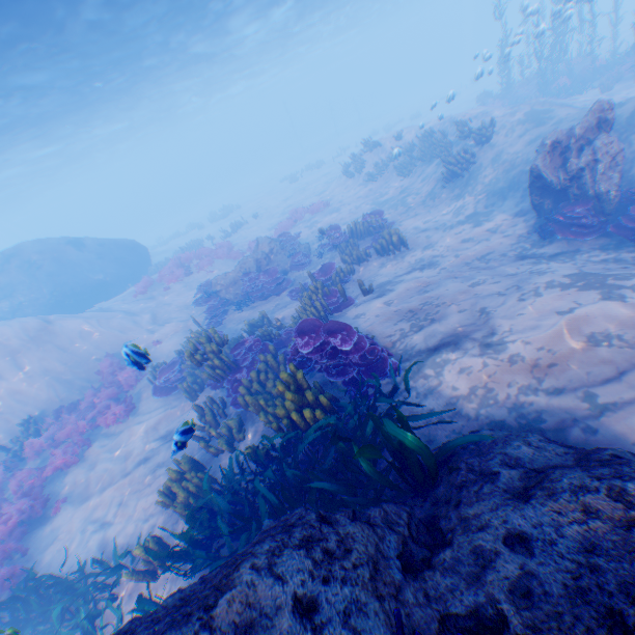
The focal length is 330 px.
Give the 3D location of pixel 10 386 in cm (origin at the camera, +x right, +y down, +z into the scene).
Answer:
(-1212, 273, 1309)

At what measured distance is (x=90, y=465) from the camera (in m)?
10.2

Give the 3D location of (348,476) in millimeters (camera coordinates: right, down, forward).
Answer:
(429, 2236, 4668)

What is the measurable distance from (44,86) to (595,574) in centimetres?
2789

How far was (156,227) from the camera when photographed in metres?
64.4

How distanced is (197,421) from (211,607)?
7560 millimetres

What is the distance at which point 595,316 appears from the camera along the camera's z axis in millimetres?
4944

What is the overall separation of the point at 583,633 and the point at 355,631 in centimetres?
134

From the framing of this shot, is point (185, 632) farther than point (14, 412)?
No

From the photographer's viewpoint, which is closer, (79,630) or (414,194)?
(79,630)

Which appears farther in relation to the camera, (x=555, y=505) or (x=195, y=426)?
(x=195, y=426)

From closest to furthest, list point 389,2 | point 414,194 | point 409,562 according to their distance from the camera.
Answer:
point 409,562, point 414,194, point 389,2

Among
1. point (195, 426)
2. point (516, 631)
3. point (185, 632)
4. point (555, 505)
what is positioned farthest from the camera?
point (195, 426)

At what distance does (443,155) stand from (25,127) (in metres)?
27.8

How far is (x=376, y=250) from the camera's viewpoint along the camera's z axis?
13422mm

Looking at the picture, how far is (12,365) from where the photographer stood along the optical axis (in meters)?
13.3

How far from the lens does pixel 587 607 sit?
2.04 m

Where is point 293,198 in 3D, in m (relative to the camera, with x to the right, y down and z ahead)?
(-2.24, -10.87, 30.35)

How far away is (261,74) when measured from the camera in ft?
160

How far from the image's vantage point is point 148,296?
19.4m

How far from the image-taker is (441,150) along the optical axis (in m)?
16.7

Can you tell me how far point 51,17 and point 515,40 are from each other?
68.3ft

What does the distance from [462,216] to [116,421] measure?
15.0 meters
